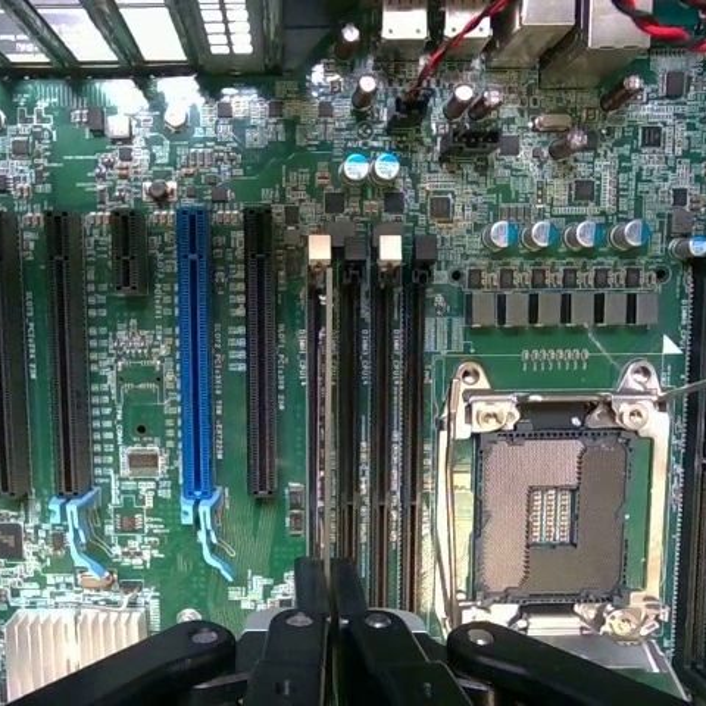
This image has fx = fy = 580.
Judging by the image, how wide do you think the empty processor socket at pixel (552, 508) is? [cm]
4.9
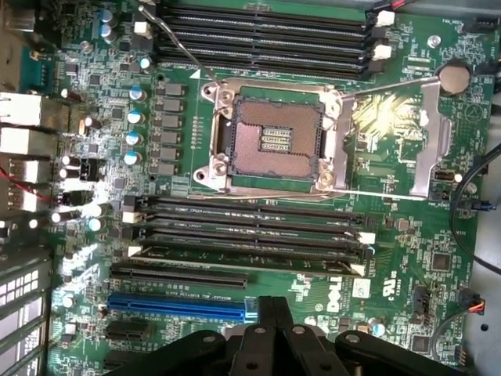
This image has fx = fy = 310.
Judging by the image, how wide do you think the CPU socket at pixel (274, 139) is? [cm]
5.9
